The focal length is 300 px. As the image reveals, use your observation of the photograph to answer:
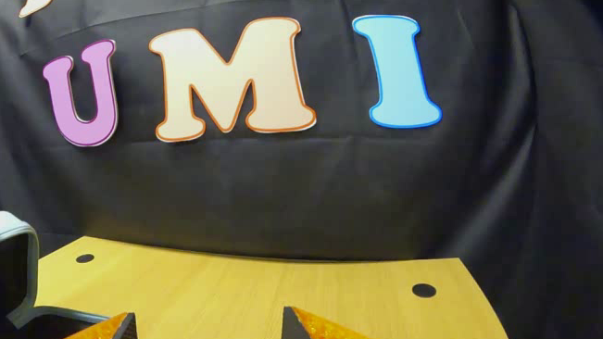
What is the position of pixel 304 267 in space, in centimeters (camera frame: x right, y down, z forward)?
(1.8, 26.6, 69.3)

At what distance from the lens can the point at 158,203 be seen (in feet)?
2.261

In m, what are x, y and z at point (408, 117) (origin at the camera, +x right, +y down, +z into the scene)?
(0.263, -0.139, 0.671)

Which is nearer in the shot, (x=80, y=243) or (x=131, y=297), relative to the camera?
(x=131, y=297)

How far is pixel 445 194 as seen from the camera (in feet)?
2.330

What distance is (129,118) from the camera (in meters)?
0.641

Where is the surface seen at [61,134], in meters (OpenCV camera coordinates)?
(-0.666, -0.131, 0.638)

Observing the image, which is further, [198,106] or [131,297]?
[198,106]

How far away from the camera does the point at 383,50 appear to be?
65.2 cm

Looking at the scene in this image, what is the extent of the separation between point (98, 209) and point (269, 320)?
598 mm

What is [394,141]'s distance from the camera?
0.680 meters

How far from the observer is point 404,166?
690mm

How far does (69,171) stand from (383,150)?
0.847m

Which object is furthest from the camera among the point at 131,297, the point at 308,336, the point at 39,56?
the point at 39,56

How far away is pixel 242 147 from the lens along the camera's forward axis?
0.674 meters

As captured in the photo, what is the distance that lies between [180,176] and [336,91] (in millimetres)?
441

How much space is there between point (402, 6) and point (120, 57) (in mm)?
750

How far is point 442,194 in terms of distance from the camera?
0.709m

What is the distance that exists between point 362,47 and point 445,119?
0.896ft

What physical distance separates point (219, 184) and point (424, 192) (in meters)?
0.511

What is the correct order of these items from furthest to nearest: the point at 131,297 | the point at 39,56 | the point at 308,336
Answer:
the point at 39,56 > the point at 131,297 > the point at 308,336

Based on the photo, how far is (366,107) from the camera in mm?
671

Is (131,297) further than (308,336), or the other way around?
(131,297)
